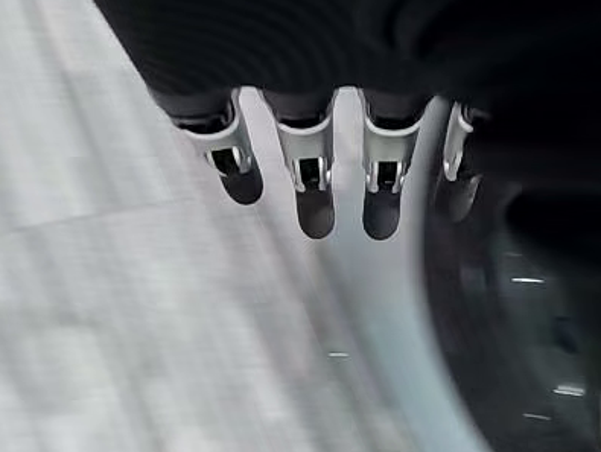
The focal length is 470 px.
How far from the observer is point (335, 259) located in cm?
71.5

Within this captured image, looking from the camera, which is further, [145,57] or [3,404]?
[3,404]

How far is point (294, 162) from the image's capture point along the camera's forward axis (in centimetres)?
16.1

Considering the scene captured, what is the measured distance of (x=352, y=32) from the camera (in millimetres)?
68

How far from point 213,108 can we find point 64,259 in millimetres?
600

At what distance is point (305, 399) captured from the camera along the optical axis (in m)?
0.621

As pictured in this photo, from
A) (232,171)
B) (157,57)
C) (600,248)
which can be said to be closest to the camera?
(600,248)

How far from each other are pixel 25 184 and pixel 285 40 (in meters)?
0.680

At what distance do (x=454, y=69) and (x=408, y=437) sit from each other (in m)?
0.659

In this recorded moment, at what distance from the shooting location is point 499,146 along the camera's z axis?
0.067m

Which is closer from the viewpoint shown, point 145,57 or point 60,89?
point 145,57

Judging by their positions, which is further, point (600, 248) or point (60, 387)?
point (60, 387)

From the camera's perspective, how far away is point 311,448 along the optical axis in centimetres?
59.6

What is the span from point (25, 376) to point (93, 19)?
51.5 cm

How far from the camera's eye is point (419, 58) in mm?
66

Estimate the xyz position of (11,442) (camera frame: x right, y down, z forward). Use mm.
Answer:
(-317, 240, 538)

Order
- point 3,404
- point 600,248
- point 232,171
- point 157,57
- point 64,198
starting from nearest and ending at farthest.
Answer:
1. point 600,248
2. point 157,57
3. point 232,171
4. point 3,404
5. point 64,198

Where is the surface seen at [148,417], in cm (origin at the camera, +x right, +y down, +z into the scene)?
(-18.4, 23.3, 57.5)

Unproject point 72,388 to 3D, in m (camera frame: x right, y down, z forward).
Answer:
(-0.265, 0.192, 0.572)

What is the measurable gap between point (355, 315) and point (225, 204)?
246 mm

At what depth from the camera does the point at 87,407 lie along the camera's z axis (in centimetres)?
56.7

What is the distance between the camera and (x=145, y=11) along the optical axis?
0.075 meters

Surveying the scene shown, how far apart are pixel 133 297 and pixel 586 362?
24.28 inches
